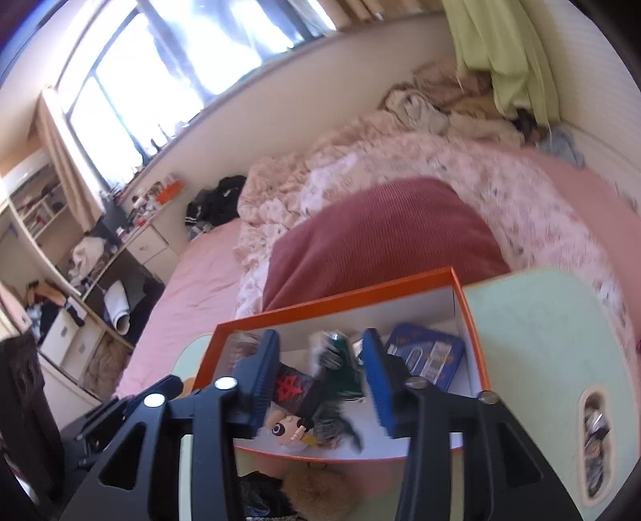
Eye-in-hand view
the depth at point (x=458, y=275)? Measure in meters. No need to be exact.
It's 0.23 meters away.
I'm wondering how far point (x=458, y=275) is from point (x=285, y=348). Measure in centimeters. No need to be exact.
I'd say 20 centimeters.
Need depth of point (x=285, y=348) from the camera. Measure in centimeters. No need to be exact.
Close to 26 centimeters.
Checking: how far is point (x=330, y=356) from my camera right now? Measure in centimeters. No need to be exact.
Maybe 16 centimeters.
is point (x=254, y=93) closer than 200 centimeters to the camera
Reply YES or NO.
YES
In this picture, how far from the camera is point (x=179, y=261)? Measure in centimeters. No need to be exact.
Its depth is about 126 centimeters.
